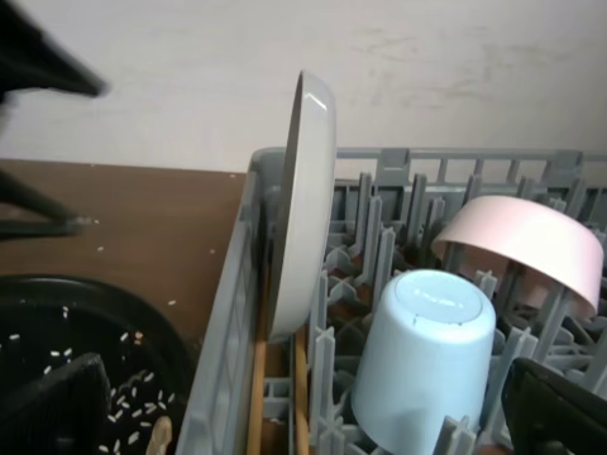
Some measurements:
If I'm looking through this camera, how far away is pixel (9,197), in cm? Approximately 26.3 centimeters
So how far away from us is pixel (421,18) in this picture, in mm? Approximately 529 millimeters
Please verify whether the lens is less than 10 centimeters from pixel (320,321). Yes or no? No
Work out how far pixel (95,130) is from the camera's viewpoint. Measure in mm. Approximately 651 millimeters
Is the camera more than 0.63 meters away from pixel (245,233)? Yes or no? No
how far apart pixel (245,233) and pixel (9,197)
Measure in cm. Approximately 15.5 centimeters
